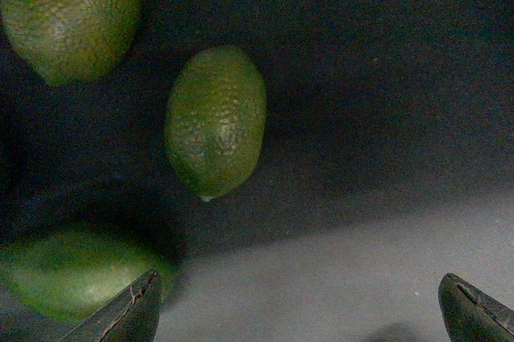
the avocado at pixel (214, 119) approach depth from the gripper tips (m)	0.082
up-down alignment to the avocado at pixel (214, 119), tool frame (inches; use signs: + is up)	1.0
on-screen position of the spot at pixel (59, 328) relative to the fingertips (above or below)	below
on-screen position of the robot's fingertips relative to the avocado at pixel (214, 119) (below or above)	below
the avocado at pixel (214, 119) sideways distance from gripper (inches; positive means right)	-1.4
